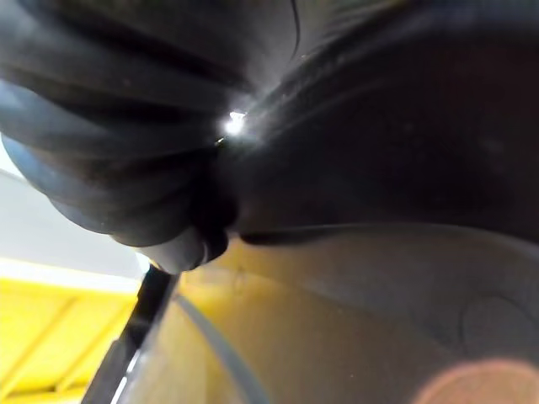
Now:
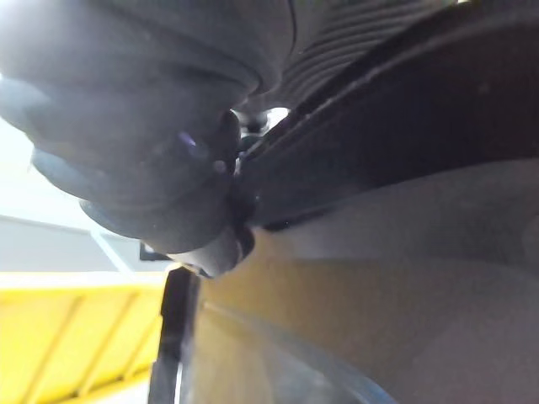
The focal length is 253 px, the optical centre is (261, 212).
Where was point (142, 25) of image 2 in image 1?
moved
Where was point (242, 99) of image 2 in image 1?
moved
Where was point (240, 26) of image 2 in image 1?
moved
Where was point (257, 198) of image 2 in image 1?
moved
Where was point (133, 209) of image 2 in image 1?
moved
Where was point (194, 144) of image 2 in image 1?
moved
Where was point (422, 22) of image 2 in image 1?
moved
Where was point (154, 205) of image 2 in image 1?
moved
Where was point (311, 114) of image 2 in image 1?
moved
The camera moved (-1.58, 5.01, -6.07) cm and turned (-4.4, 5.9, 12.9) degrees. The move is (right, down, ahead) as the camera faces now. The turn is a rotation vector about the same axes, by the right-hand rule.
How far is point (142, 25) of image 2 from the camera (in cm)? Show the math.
In image 1: it moved, so can't triangulate
Depth by eye ~ 4.3 cm
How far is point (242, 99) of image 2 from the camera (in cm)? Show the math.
In image 1: it moved, so can't triangulate
Depth by eye ~ 6.6 cm
